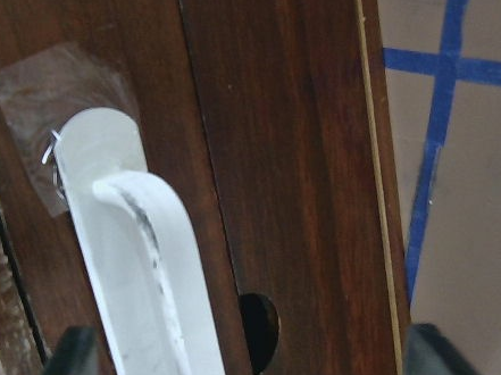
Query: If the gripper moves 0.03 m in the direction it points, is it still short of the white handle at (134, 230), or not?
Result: no
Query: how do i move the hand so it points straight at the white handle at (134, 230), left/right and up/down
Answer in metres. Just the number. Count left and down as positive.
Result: [0.036, -0.027]
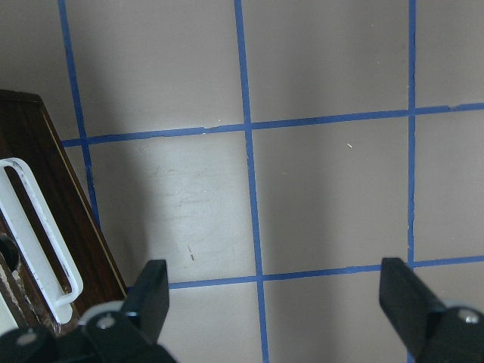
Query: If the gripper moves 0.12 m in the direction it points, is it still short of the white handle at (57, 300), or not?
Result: yes
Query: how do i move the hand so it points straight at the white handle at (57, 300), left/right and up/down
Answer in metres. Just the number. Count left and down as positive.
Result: [0.218, 0.132]
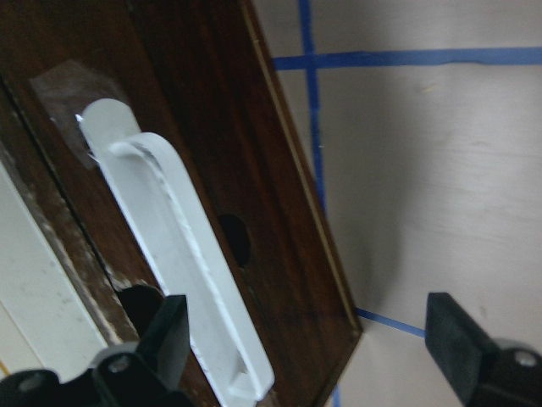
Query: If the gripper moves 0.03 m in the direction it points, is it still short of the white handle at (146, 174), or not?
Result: yes
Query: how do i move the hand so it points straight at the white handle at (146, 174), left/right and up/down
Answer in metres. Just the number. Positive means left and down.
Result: [0.079, -0.043]
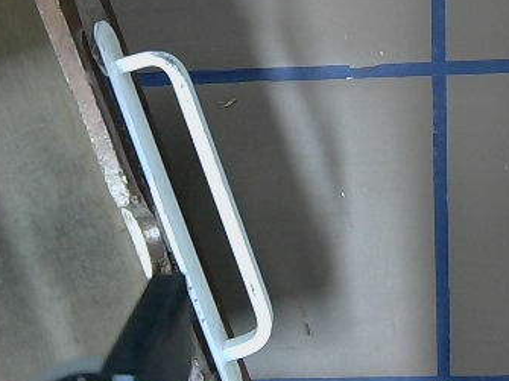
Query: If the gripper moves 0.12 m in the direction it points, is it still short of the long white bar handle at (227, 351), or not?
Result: yes
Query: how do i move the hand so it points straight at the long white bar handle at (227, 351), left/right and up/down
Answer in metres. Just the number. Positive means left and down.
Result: [0.072, 0.126]
